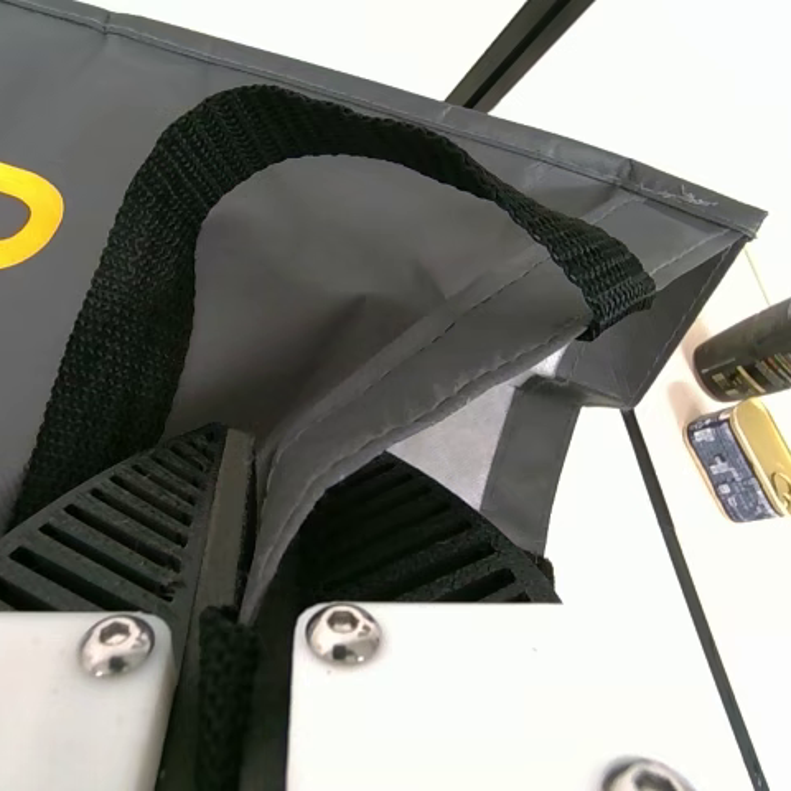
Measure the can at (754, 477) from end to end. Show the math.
Real size ≈ 9.1 cm
Endpoints: (718, 412), (775, 514)
Size in the image = √((775 − 718)² + (514 − 412)²) = 117 px
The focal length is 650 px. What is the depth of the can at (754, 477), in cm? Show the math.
Distance = focal length × real size / size in the image = 650 × 9.1 / 117 = 50.6 cm
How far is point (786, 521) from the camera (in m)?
0.577
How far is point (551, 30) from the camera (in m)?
0.377
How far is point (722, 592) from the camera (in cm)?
50.7
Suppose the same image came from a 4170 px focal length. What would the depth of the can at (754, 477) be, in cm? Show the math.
Distance = focal length × real size / size in the image = 4170 × 9.1 / 117 = 324.3 cm
